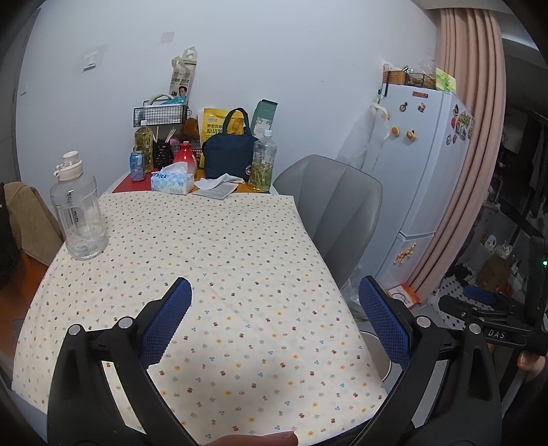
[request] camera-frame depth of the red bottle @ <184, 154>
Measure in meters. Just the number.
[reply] 0.732
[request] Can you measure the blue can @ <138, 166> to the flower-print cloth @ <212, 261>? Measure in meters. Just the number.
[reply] 0.549
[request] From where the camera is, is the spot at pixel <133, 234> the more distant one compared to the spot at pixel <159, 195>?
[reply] nope
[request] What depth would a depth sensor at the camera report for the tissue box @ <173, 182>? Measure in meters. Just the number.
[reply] 0.630
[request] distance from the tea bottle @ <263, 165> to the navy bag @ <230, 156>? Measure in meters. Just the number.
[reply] 0.139
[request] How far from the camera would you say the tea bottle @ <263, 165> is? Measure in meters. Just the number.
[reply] 0.749
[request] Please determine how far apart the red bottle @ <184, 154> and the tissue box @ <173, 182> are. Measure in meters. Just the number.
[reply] 0.162
